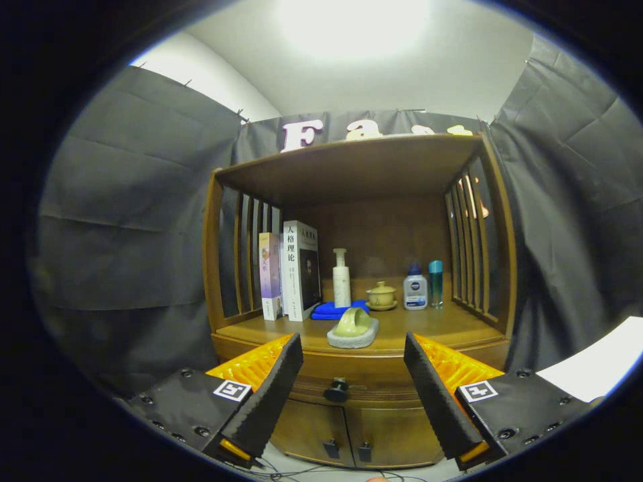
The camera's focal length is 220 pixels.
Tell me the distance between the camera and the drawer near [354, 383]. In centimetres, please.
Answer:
approximately 27.2 cm
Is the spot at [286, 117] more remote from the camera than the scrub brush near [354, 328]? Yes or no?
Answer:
yes
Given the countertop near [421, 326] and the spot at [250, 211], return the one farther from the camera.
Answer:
the spot at [250, 211]
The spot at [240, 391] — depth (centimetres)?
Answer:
approximately 6.5 cm
